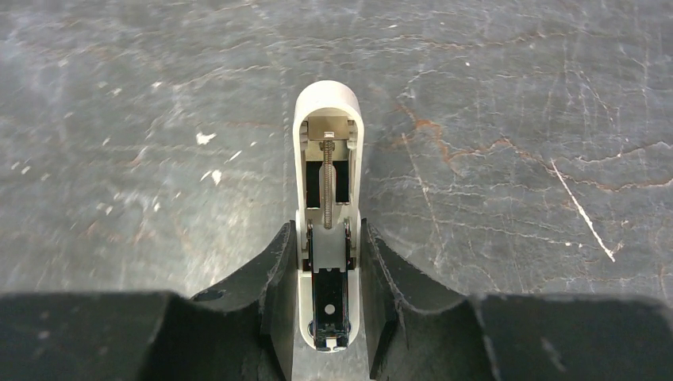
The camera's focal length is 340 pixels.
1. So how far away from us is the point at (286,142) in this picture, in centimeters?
20.9 cm
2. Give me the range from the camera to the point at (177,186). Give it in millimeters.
211 mm
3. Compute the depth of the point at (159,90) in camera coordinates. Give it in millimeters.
214 mm
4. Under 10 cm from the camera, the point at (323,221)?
No
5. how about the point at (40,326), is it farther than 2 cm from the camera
Yes
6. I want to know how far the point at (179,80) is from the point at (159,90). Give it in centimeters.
1.5 cm
